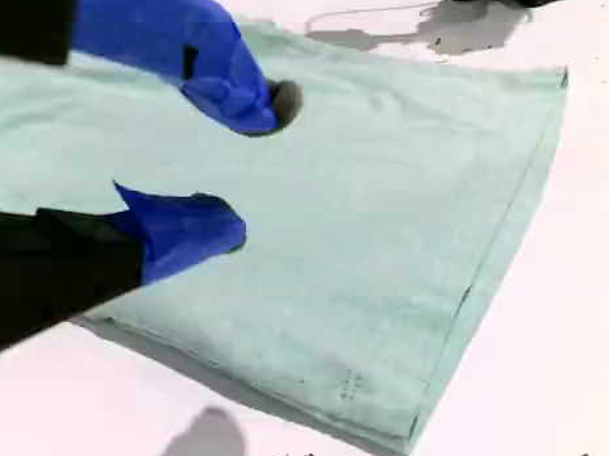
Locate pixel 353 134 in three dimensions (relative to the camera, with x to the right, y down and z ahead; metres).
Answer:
(0.025, -0.053, 0.295)

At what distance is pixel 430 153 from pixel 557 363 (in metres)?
0.13

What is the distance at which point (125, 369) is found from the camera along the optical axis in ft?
0.58

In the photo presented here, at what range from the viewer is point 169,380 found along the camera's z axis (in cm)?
17.5

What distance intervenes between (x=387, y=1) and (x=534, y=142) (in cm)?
23.5

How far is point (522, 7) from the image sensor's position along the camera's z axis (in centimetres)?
45.6

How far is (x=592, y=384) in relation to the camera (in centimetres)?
17.7

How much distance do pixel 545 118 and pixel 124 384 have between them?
0.836 feet

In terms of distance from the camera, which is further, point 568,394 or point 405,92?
point 405,92

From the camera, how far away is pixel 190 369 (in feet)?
0.58

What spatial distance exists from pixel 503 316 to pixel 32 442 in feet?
0.51

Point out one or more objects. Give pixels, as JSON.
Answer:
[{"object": "t-shirt", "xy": [393, 214]}]

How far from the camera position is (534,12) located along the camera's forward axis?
0.45 meters

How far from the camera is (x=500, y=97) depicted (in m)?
0.33

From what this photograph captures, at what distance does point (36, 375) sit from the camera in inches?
6.90

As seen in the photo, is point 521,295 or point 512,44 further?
point 512,44

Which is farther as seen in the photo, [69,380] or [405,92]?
[405,92]

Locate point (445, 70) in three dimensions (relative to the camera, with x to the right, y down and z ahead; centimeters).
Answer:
(8.6, -10.6, 35.6)
